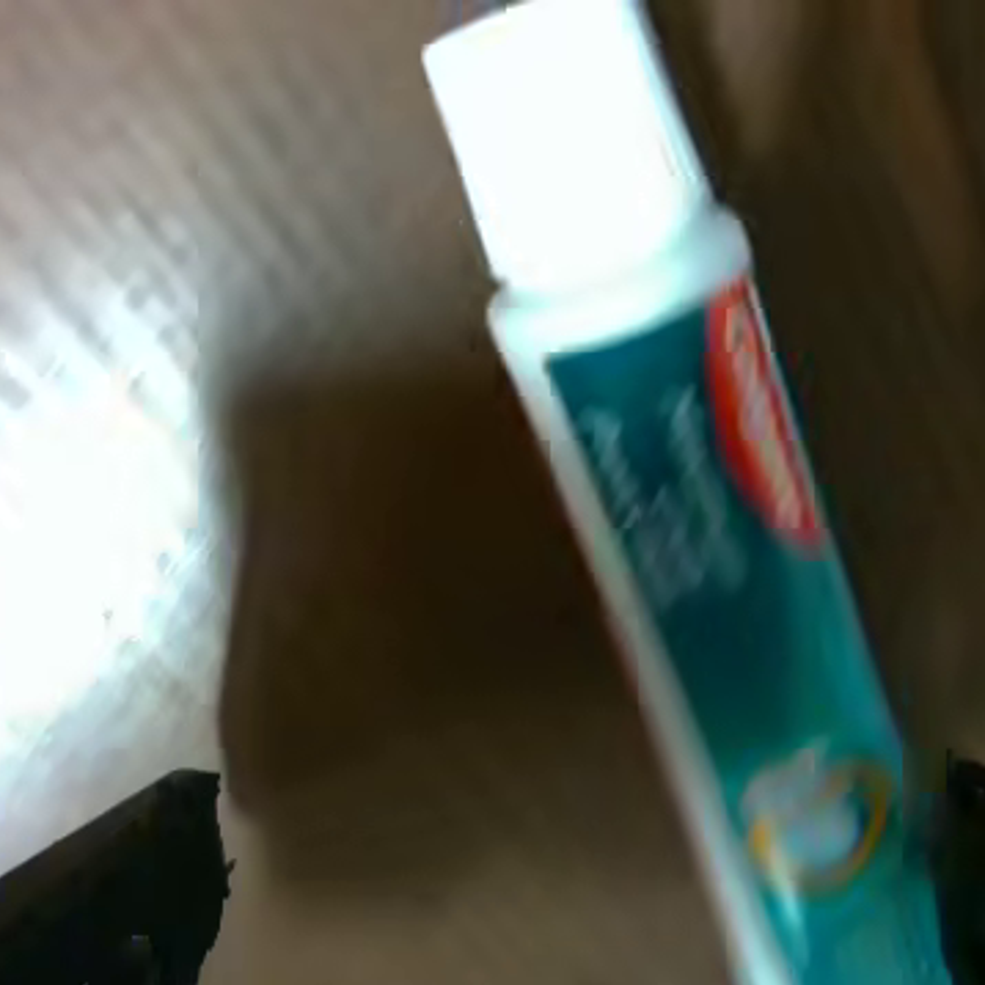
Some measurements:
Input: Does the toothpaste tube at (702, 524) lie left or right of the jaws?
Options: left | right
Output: right
